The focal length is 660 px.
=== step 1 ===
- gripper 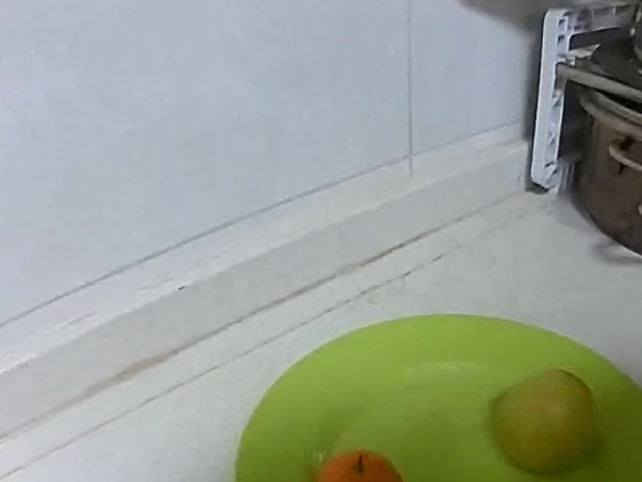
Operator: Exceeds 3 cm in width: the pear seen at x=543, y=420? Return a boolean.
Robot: true
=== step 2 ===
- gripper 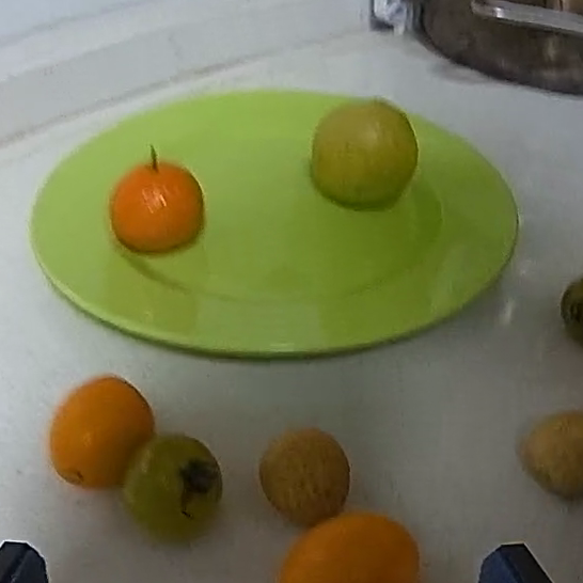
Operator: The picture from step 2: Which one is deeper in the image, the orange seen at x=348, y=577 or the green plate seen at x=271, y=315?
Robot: the green plate
